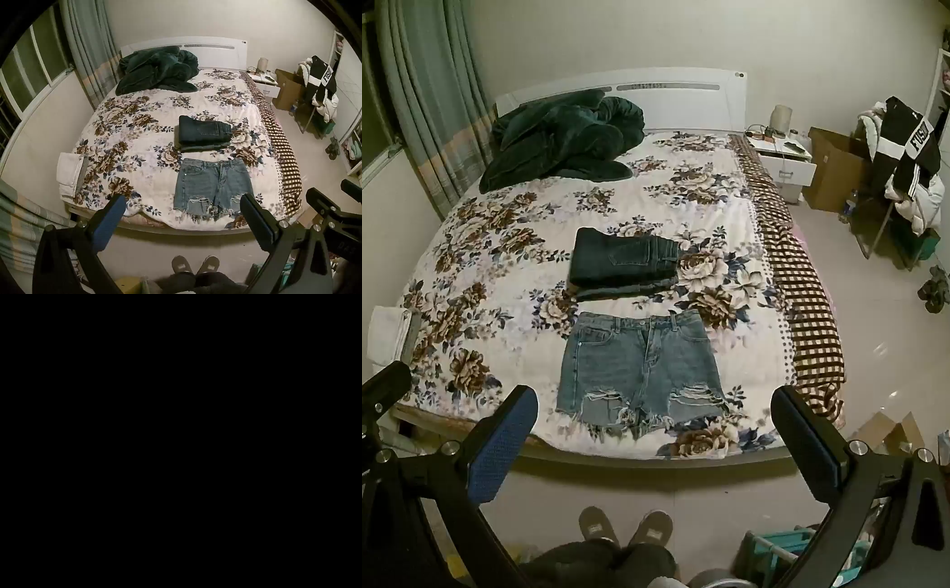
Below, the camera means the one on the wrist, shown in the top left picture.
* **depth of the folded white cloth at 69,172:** 70.7 centimetres
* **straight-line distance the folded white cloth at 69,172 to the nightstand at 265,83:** 236.1 centimetres
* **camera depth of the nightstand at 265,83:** 150.8 centimetres
